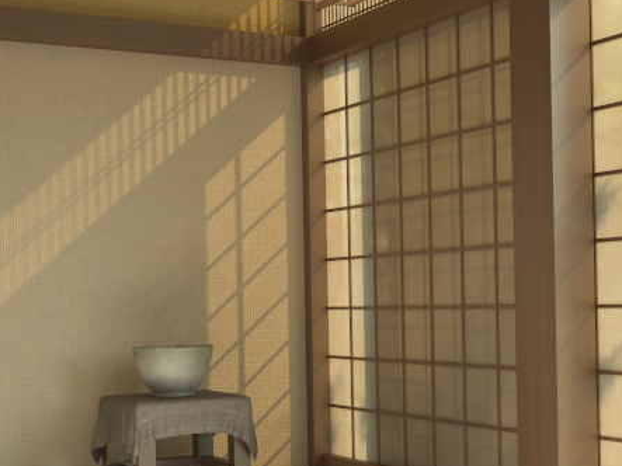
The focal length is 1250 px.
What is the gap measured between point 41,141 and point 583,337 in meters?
2.73

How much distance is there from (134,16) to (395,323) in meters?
1.94

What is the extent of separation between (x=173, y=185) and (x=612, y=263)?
2427 mm

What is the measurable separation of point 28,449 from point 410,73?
96.5 inches

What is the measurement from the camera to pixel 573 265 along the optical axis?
4.61 meters

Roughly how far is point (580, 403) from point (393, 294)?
1.42 meters

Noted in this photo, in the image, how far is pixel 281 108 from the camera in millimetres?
6459

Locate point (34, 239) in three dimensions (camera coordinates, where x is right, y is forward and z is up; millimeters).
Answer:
(-1262, 5866, -33)

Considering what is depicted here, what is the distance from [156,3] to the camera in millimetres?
6194

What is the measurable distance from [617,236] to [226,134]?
240 cm

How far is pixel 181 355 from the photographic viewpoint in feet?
18.2

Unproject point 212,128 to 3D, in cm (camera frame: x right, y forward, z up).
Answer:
(-48, 628, 52)

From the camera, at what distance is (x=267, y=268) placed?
637cm

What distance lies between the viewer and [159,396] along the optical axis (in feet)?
18.4

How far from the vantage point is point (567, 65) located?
4.64m

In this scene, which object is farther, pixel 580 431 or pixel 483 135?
pixel 483 135

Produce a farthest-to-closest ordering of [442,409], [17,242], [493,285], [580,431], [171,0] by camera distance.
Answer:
1. [171,0]
2. [17,242]
3. [442,409]
4. [493,285]
5. [580,431]

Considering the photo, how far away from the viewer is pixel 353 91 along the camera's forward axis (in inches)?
244

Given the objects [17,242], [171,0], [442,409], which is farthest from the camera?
[171,0]

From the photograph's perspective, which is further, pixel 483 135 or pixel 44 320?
pixel 44 320

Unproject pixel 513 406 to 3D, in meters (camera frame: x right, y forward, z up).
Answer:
(0.81, 4.95, -0.70)

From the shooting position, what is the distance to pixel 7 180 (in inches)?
229

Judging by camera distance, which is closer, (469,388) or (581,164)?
(581,164)
